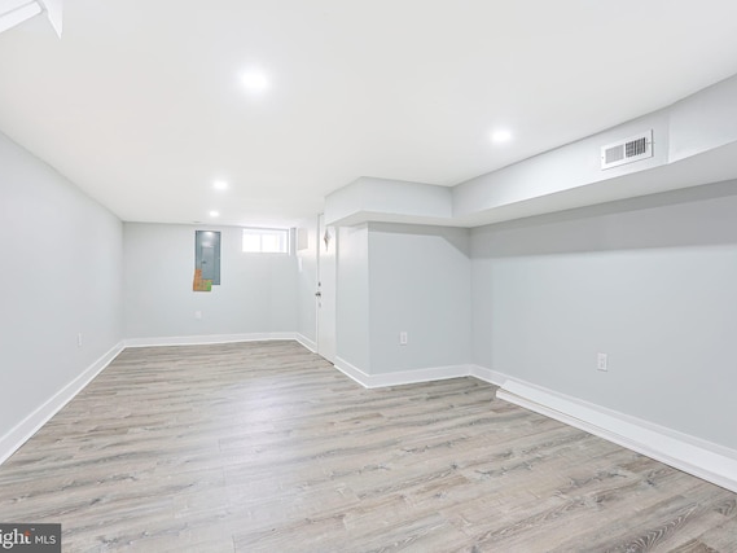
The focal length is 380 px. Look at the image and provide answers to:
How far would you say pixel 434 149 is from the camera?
9.44ft

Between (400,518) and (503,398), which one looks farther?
(503,398)

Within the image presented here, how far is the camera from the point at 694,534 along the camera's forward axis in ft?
5.65

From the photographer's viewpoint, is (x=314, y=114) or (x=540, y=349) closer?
(x=314, y=114)

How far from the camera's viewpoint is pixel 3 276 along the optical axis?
259 cm

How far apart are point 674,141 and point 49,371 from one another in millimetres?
4797

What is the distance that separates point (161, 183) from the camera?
4019mm

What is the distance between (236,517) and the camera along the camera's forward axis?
6.33 ft

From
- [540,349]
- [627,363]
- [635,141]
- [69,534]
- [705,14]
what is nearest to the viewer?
[705,14]

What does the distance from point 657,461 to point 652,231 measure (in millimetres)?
1602

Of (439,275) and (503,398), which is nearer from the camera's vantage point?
(503,398)

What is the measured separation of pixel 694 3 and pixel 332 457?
9.44 feet

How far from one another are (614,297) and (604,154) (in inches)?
48.0

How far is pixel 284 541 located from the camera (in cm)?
174

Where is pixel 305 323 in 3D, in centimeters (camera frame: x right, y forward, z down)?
(-111, 681, 83)

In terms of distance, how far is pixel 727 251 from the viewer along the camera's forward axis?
2.33 m

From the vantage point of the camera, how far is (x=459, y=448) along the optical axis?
104 inches

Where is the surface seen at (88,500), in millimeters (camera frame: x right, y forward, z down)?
(-1473, 2091, 1185)

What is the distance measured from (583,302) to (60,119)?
4025 millimetres

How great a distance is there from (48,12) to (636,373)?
3846 millimetres

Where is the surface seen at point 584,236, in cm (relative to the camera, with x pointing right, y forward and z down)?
(190, 325, -35)

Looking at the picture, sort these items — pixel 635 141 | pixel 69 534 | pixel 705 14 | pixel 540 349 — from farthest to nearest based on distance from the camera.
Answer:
pixel 540 349
pixel 635 141
pixel 69 534
pixel 705 14

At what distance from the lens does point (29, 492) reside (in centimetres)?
217
